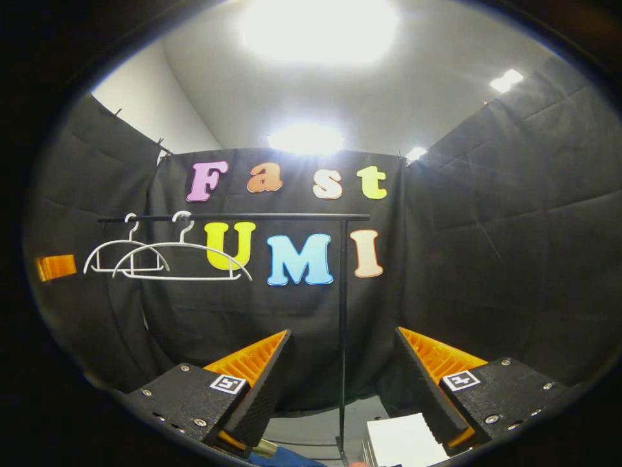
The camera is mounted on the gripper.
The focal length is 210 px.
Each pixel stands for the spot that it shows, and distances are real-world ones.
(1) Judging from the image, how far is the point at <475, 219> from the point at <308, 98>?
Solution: 223.2 cm
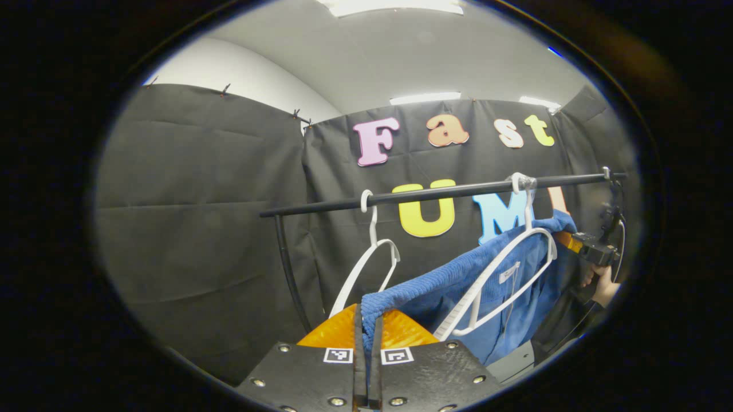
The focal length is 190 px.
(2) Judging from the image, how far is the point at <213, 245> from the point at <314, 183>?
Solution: 71.0 cm
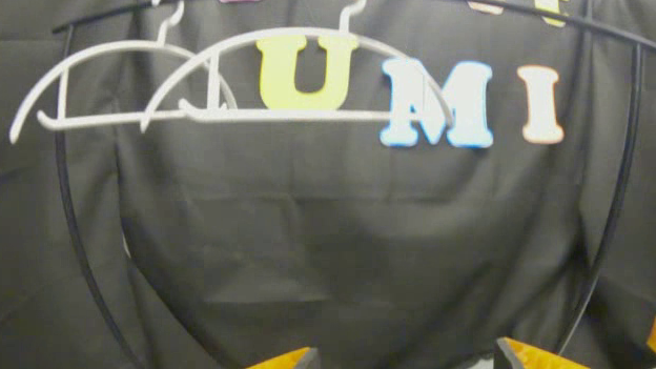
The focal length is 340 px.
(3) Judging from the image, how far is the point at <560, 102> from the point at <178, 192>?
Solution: 135.9 cm
